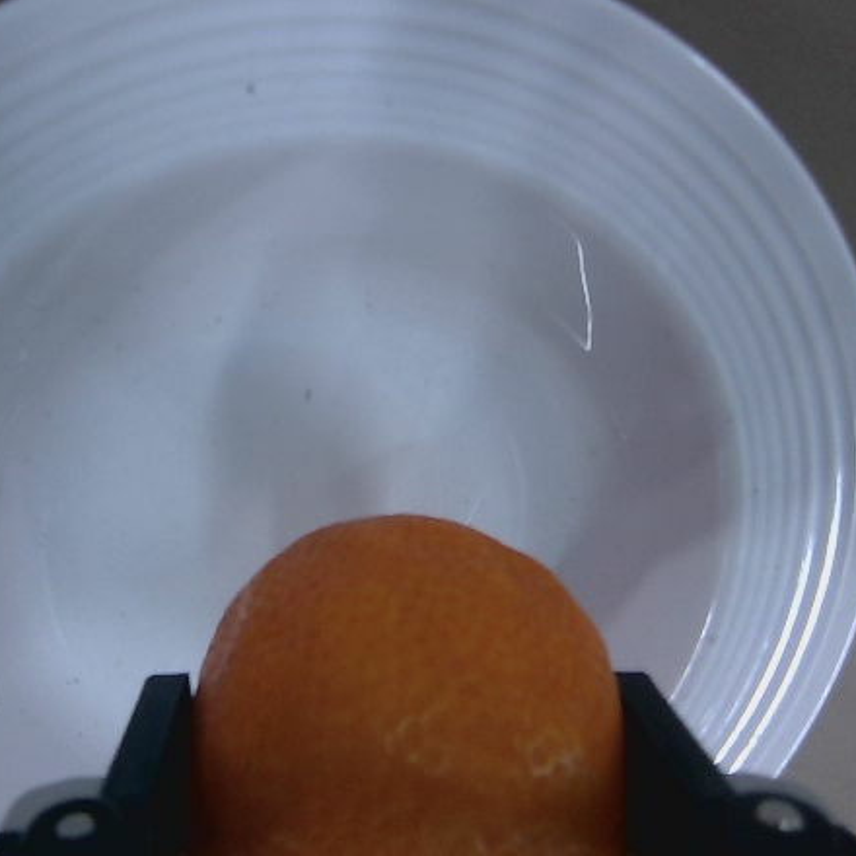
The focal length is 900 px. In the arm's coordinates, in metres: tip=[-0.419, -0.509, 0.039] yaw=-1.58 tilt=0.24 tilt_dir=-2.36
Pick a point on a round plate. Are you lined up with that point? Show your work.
Round plate: pixel (248, 242)
Going straight down, the gripper lands at: (375, 677)
Gap right in the image ≈ -0.020 m
Gap up in the image ≈ 0.082 m
Image right, in the arm's axes = (cos(yaw), sin(yaw)) = (cos(-1.58), sin(-1.58)) = (-0.009, -1.000)
Image up, in the arm's axes = (-sin(yaw), cos(yaw)) = (1.000, -0.009)
Move = gap right · image right + gap up · image up = -0.020 · (-0.009, -1.000) + 0.082 · (1.000, -0.009) = (0.082, 0.019) m
Target = tip + move = (-0.419, -0.509) + (0.082, 0.019) = (-0.337, -0.490) m
Length of the move = √(0.082² + 0.019²) = 0.084 m
Lined up (within 0.02 m)? 0.084 ≥ 0.02, so no
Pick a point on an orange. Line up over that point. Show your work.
Orange: pixel (407, 695)
Going straight down, the gripper lands at: (375, 677)
Gap right in the image ≈ -0.006 m (measured parallel to the ground, though from here the point appears right of the landing spot)
Gap up in the image ≈ 0.028 m
Image right, in the arm's axes = (cos(yaw), sin(yaw)) = (cos(-1.58), sin(-1.58)) = (-0.009, -1.000)
Image up, in the arm's axes = (-sin(yaw), cos(yaw)) = (1.000, -0.009)
Move = gap right · image right + gap up · image up = -0.006 · (-0.009, -1.000) + 0.028 · (1.000, -0.009) = (0.028, 0.006) m
Target = tip + move = (-0.419, -0.509) + (0.028, 0.006) = (-0.391, -0.503) m
Length of the move = √(0.028² + 0.006²) = 0.029 m
Lined up already (within 0.02 m)? 0.029 ≥ 0.02, so no
